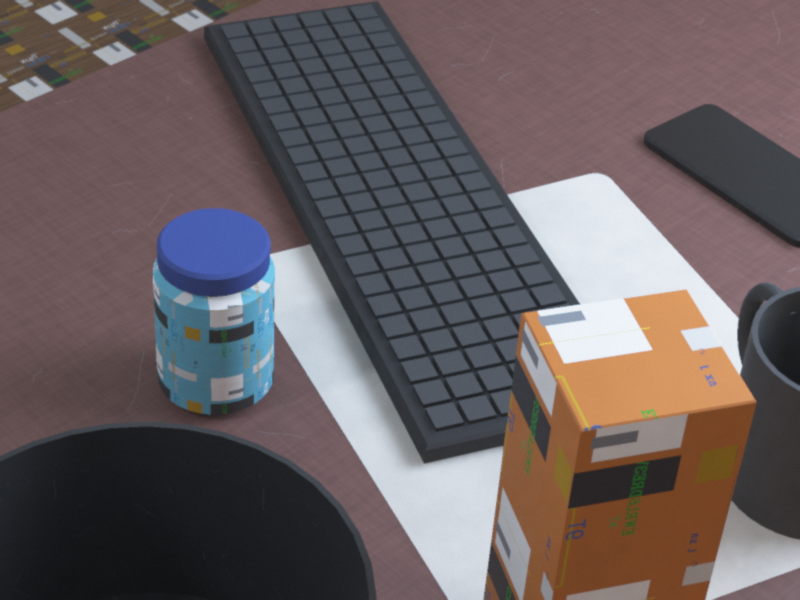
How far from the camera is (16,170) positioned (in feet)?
3.678

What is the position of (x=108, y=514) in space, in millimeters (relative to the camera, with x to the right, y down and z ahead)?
(-136, 100, 824)

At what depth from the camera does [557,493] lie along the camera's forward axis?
27.80 inches

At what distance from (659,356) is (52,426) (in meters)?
0.384

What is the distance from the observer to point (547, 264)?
3.466ft

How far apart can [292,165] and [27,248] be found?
0.570 ft

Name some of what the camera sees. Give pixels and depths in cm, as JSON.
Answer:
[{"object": "keyboard", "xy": [395, 213], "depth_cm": 108.1}, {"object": "mug", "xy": [775, 409], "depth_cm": 87.8}]

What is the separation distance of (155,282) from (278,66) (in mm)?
317

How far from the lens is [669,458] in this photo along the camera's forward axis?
69.4 cm

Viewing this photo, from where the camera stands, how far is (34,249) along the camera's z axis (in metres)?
1.063

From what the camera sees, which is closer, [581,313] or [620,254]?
[581,313]

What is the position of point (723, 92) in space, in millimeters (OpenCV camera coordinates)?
(226, -145, 1235)

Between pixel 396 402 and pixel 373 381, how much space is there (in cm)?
2.8

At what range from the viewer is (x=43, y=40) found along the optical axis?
274.7 cm

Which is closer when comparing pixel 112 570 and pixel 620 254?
pixel 112 570

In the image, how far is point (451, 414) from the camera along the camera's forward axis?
950 mm

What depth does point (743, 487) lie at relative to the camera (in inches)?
36.31

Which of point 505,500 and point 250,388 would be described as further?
point 250,388
